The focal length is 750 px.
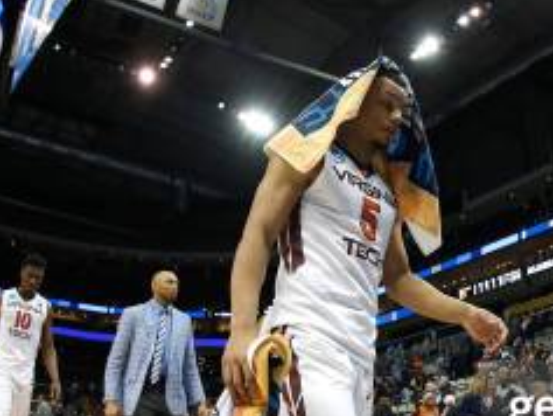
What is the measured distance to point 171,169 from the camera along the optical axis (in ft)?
96.0

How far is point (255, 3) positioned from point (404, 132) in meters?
17.6

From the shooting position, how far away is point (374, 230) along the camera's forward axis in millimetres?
2338

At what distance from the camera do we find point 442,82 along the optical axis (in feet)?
71.2

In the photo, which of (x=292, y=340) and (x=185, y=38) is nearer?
(x=292, y=340)

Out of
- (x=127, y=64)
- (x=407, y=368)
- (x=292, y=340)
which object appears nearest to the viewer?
(x=292, y=340)

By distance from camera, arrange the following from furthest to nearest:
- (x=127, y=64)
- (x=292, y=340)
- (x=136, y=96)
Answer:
(x=136, y=96) → (x=127, y=64) → (x=292, y=340)

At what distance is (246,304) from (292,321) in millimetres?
149

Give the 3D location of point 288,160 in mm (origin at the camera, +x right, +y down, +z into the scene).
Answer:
(40, -132, 2187)

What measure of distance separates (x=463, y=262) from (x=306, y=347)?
22.4 m

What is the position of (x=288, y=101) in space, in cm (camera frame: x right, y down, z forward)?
(43, -313, 2308)

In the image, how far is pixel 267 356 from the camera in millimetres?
2085

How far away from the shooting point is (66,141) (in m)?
28.3

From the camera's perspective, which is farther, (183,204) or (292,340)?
(183,204)

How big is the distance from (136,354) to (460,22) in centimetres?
1521

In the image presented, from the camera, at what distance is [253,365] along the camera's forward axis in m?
2.07

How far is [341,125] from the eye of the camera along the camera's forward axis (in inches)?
94.4

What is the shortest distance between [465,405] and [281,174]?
491 cm

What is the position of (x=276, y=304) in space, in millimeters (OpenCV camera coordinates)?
(5, 293, 2249)

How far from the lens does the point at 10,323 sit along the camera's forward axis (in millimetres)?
5731

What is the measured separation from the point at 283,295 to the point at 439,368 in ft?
51.2

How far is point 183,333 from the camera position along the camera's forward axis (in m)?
5.44

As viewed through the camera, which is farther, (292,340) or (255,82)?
(255,82)
